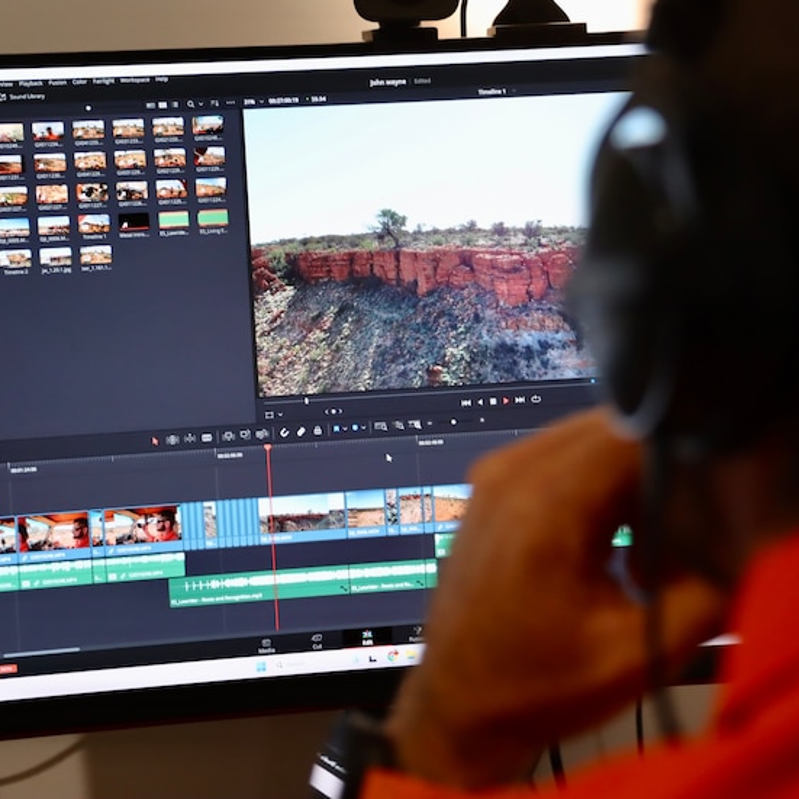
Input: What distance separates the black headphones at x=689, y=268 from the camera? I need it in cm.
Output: 59.5 cm.
